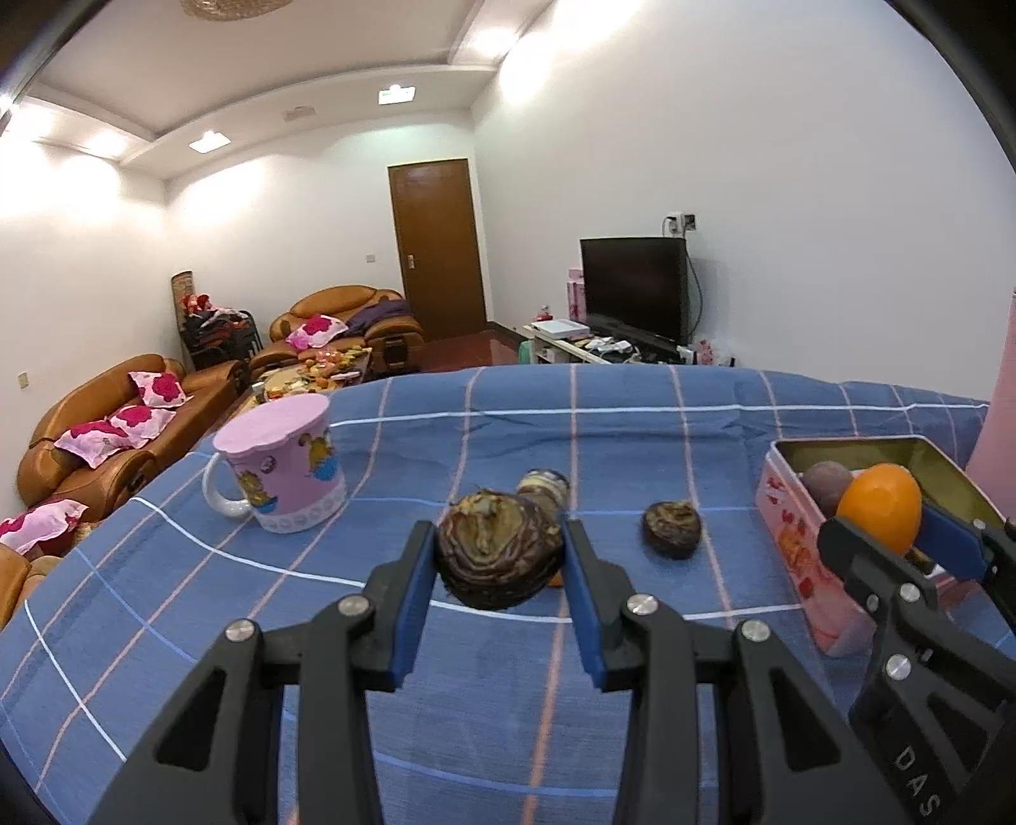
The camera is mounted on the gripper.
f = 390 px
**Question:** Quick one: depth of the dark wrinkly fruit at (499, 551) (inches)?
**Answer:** It's 4.0 inches away.

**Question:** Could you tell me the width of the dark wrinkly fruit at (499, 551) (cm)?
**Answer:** 3.5 centimeters, roughly.

